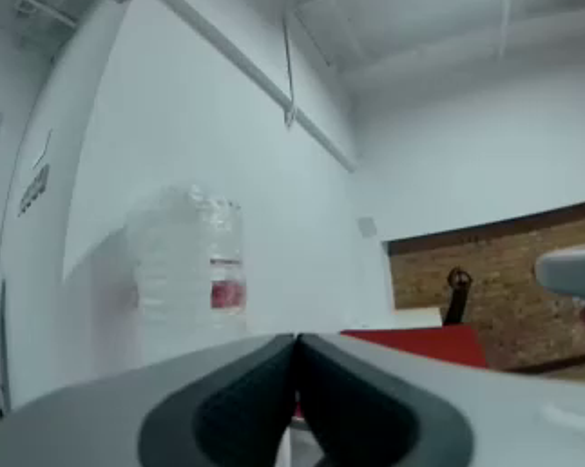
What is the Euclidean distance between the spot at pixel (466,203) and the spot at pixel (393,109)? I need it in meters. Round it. It comes to 1.2m.
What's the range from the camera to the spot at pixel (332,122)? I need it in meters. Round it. Looks like 2.1m.
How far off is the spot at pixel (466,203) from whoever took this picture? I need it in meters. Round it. About 2.1m from the camera.
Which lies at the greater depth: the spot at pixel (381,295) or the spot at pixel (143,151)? The spot at pixel (381,295) is more distant.
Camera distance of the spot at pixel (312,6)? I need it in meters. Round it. 1.6m from the camera.
